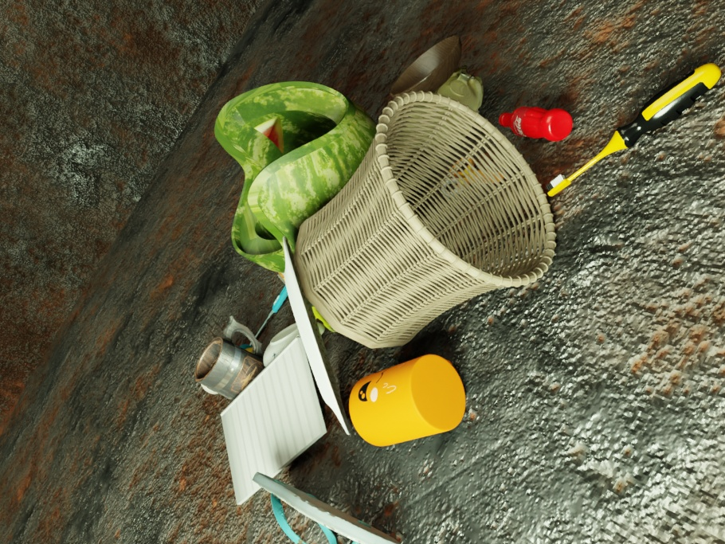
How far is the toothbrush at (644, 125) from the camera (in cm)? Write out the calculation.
Edges: (548, 195), (719, 68)
Physical size parallel to the image plane ≈ 21.3 cm
Size in the image = sqrt((719 - 548)^2 + (195 - 68)^2) = 213 px
Focal length ≈ 730 px
Distance from the camera = focal length * physical size / size in the image = 730 * 21.3 / 213 = 73.0 cm
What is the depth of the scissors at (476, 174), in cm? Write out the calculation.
Edges: (440, 189), (504, 176)
Physical size parallel to the image plane ≈ 8.4 cm
Size in the image = sqrt((504 - 440)^2 + (189 - 176)^2) = 65 px
Distance from the camera = focal length * physical size / size in the image = 730 * 8.4 / 65 = 94.3 cm
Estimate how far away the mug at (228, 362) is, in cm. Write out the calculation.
Edges: (253, 332), (207, 392)
Physical size parallel to the image plane ≈ 11.3 cm
Size in the image = sqrt((253 - 207)^2 + (392 - 332)^2) = 76 px
Distance from the camera = focal length * physical size / size in the image = 730 * 11.3 / 76 = 108.5 cm
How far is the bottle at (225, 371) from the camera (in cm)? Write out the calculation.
Edges: (239, 347), (210, 394)
Physical size parallel to the image plane ≈ 9.1 cm
Size in the image = sqrt((239 - 210)^2 + (394 - 347)^2) = 55 px
Distance from the camera = focal length * physical size / size in the image = 730 * 9.1 / 55 = 120.8 cm
